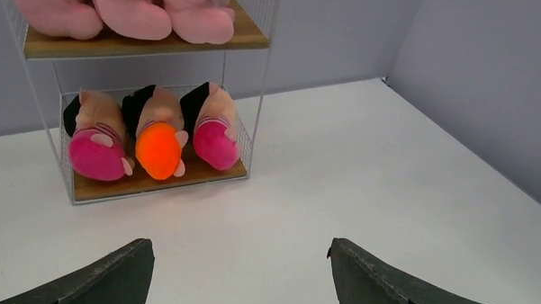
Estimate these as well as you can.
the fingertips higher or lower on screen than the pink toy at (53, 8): Lower.
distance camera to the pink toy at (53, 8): 14.4 inches.
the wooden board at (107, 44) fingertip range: 14.4 inches.
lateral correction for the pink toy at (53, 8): Left.
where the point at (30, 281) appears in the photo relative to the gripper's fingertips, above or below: Below.
